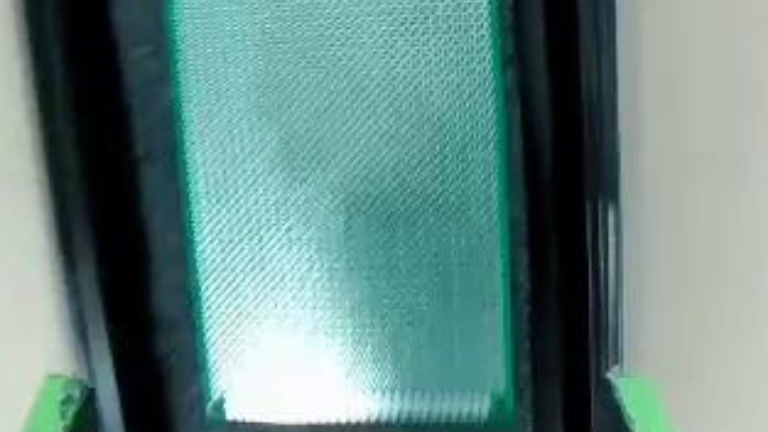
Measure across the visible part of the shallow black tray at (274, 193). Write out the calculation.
Physical span ~ 13.4 cm
Opposite edges: (54, 213), (616, 164)
Apparent span = sqrt((616 - 54)**2 + (213 - 164)**2) = 564 px
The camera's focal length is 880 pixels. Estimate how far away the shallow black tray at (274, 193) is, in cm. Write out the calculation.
Depth = focal length * physical span / apparent span = 880 * 13.4 / 564 = 20.9 cm
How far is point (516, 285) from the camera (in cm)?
21.1
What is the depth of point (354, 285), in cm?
21.9
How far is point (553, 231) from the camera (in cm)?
20.4
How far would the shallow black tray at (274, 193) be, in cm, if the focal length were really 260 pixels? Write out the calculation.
Depth = focal length * physical span / apparent span = 260 * 13.4 / 564 = 6.2 cm
